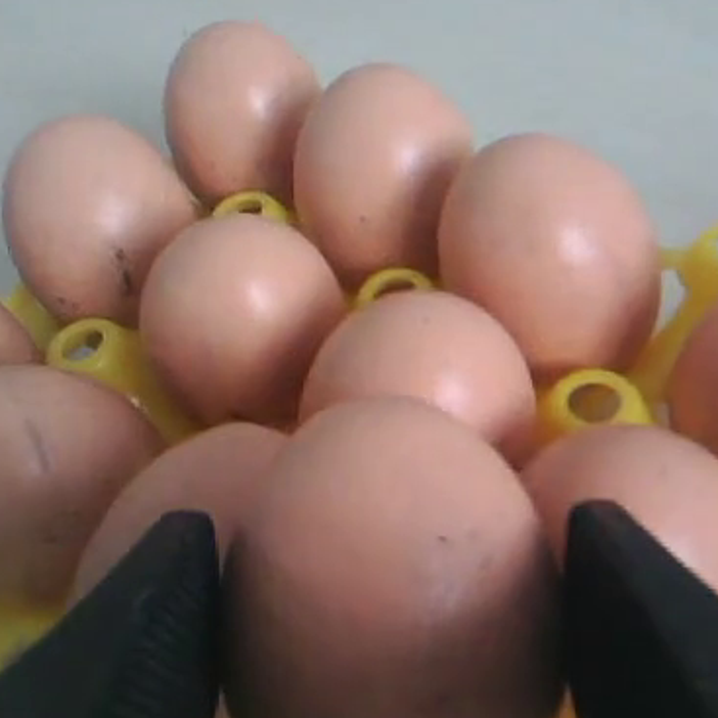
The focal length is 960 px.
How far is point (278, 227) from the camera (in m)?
0.188
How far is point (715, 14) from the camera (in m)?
0.312
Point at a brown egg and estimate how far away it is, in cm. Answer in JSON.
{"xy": [392, 623], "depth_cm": 9.9}
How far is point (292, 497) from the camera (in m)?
0.109
